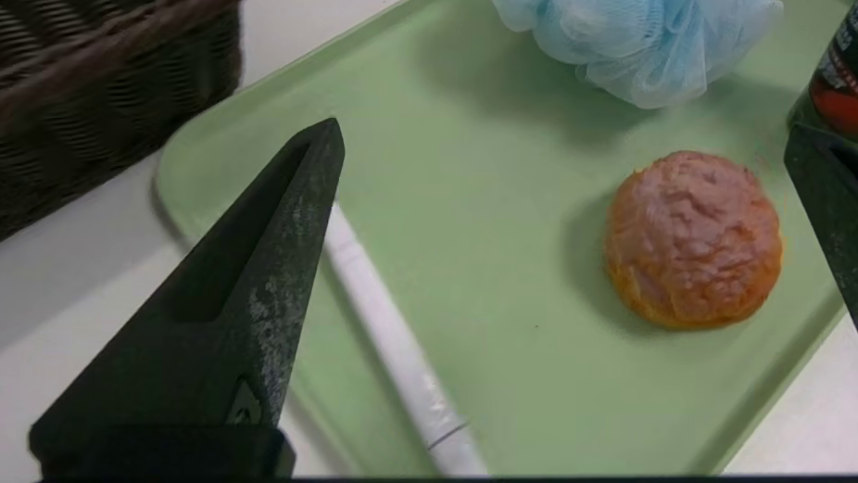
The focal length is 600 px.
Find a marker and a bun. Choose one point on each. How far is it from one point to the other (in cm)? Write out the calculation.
Marker: at (401, 340), depth ≈ 23.7 cm
Bun: at (694, 240), depth ≈ 22.0 cm
Gap in the image plane ≈ 11.9 cm
Depth gap = 23.7 - 22.0 = 1.7 cm
Total distance = √(gap in the image plane² + depth gap²) = √(11.9² + 1.7²) = 12.0 cm
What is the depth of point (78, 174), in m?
0.261
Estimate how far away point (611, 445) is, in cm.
23.3
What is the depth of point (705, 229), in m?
0.221
